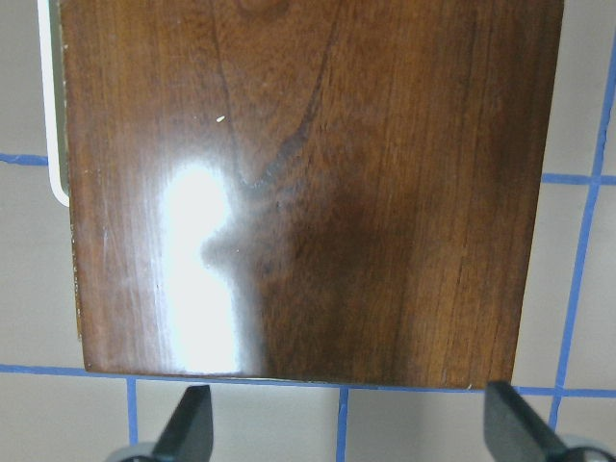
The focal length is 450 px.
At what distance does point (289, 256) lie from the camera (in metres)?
0.254

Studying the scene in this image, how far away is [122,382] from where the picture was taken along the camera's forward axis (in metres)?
0.505

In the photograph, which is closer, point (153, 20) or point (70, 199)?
point (153, 20)

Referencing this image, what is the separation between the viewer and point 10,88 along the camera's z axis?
442mm

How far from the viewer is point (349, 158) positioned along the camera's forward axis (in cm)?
24.2

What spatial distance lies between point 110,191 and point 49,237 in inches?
11.07

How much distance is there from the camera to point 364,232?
25.0 centimetres

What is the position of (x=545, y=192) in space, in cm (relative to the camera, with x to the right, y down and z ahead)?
(24.1, -4.1, 45.9)

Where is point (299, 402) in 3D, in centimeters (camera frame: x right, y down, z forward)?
(-1.2, 19.3, 50.6)

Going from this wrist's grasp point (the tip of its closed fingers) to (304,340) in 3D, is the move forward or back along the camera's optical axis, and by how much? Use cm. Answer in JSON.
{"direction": "forward", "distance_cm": 10.4}

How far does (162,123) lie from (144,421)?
0.407 m

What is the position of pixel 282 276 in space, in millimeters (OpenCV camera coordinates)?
(-16, 25, 256)

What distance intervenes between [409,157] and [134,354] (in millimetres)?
197

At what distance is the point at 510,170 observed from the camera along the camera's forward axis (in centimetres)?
24.2

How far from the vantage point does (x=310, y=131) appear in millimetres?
239

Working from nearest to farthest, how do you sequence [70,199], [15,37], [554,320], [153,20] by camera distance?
[153,20]
[70,199]
[15,37]
[554,320]

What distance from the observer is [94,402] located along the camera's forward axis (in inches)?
20.13

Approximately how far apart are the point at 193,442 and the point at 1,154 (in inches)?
18.02

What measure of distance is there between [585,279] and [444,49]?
366 mm

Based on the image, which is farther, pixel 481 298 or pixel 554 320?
pixel 554 320

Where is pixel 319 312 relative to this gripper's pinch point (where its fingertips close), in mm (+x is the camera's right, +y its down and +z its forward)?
(-7, -11, 100)

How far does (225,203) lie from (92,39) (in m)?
0.108

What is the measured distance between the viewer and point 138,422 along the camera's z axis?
51.6 cm

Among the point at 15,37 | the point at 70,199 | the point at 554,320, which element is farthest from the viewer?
the point at 554,320

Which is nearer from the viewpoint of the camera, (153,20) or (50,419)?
(153,20)

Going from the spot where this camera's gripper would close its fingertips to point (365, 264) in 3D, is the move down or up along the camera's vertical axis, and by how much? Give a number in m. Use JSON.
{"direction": "up", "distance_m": 0.040}

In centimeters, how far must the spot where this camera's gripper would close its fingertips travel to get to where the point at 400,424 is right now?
39.8
